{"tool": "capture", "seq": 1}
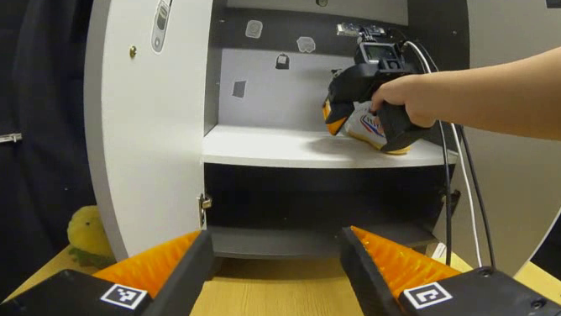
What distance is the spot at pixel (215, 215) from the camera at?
roughly 56.0cm
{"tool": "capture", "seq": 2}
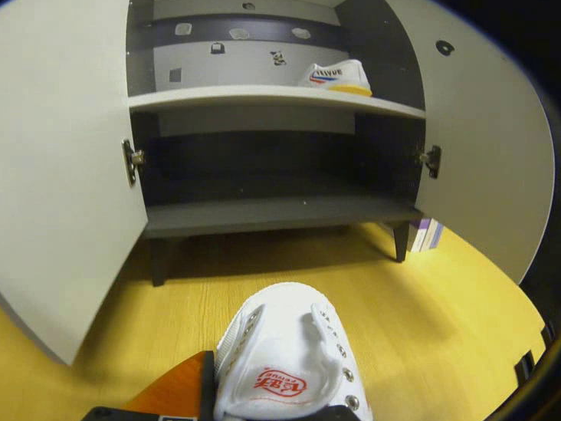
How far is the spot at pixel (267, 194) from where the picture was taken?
roughly 43.1cm
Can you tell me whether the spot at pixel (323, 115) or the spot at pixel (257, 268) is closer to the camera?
the spot at pixel (257, 268)
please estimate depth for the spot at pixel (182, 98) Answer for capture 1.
roughly 28.3cm
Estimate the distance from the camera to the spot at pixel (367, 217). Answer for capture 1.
roughly 57.4cm
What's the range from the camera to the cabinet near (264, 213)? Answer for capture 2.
roughly 35.5cm
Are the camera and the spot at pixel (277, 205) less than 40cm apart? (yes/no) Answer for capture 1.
no
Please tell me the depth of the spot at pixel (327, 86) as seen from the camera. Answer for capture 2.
roughly 37.1cm
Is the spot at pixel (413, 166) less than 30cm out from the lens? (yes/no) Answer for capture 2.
no
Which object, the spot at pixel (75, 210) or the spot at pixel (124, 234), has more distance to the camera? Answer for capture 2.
the spot at pixel (124, 234)
